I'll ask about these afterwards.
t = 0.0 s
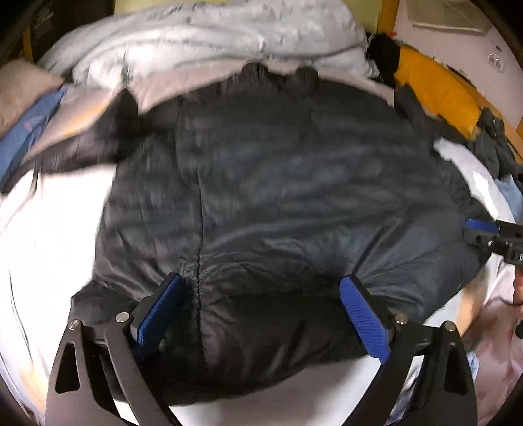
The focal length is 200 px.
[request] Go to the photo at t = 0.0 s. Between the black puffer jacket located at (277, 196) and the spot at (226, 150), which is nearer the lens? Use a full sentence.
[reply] Comparing how far the spot at (226, 150) and the black puffer jacket located at (277, 196) are from the camera, the nearer is the black puffer jacket located at (277, 196).
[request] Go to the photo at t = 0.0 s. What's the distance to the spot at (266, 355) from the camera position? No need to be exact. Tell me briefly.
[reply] The spot at (266, 355) sits 0.11 meters from the camera.
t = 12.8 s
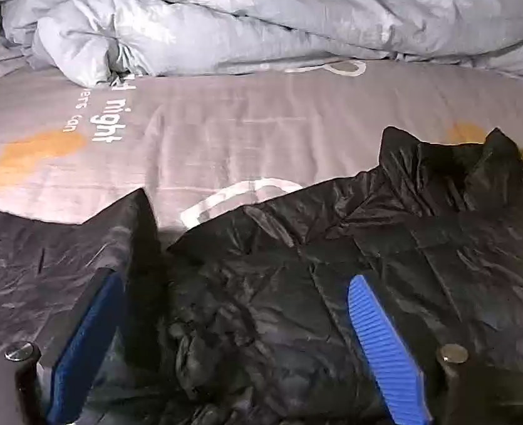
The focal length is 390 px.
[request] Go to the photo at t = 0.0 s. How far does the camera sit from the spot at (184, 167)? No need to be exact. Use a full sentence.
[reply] Judging by eye, the spot at (184, 167) is 0.20 meters from the camera.
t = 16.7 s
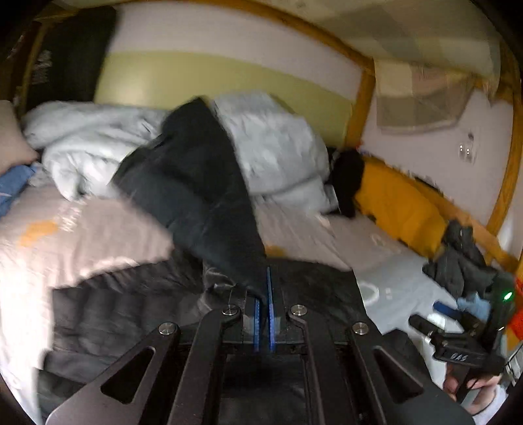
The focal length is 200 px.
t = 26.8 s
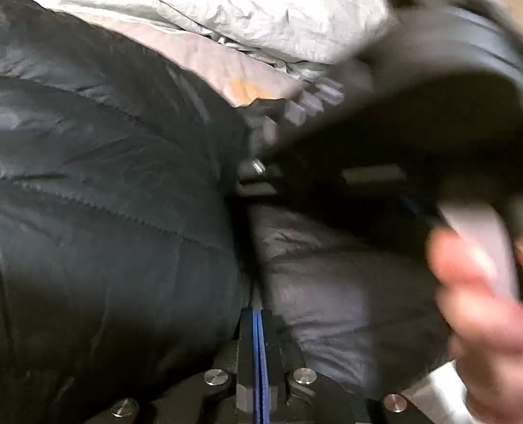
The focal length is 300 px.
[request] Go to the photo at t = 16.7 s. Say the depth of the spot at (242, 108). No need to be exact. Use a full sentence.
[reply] The camera is separated from the spot at (242, 108) by 0.77 meters.
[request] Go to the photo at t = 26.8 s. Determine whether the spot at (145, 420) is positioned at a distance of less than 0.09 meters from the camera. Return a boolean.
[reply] true
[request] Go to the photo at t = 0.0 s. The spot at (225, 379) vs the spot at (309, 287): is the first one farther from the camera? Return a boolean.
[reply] false
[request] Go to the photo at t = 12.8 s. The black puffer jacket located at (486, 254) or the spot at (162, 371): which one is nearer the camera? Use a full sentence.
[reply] Out of the black puffer jacket located at (486, 254) and the spot at (162, 371), closest to the camera is the spot at (162, 371).
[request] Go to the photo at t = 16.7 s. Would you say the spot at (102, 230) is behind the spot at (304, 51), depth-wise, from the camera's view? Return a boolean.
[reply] false
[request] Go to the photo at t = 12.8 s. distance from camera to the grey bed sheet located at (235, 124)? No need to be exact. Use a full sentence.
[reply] The range from the camera to the grey bed sheet located at (235, 124) is 0.48 meters.
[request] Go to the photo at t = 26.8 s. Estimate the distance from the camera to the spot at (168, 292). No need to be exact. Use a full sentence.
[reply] Relative to the camera, the spot at (168, 292) sits at a depth of 0.08 meters.
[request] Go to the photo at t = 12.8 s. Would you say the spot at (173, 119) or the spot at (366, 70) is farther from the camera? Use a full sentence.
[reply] Measured from the camera, the farther of the spot at (173, 119) and the spot at (366, 70) is the spot at (366, 70).
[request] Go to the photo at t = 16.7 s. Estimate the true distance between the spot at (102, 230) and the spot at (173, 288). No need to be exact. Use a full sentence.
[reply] The distance from the spot at (102, 230) to the spot at (173, 288) is 0.27 meters.
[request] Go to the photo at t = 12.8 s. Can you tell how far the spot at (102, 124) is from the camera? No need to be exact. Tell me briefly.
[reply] The depth of the spot at (102, 124) is 0.47 meters.
